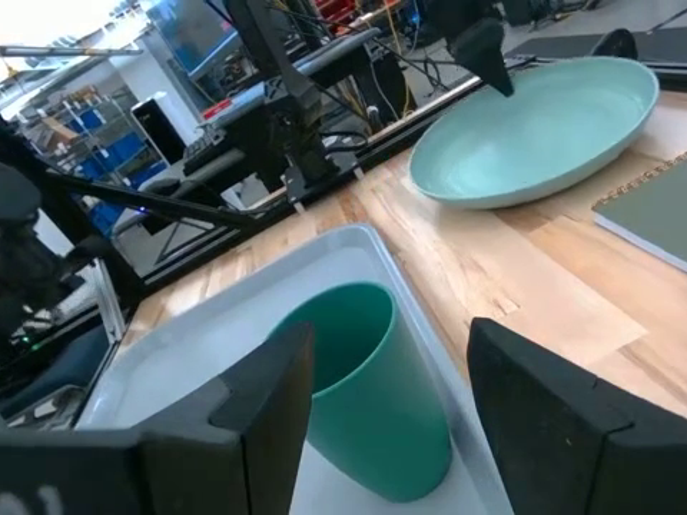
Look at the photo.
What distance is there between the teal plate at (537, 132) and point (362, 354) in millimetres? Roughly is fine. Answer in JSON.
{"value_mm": 393}
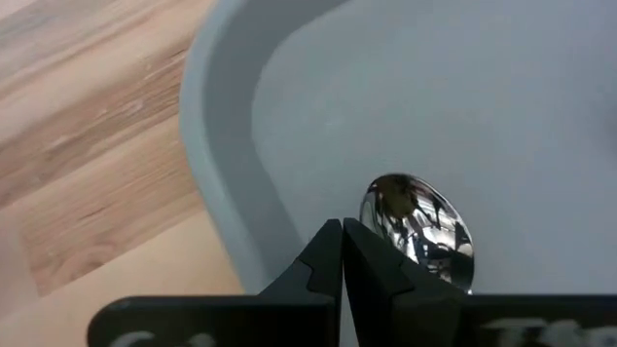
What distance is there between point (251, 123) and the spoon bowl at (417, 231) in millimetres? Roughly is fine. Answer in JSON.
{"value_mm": 76}
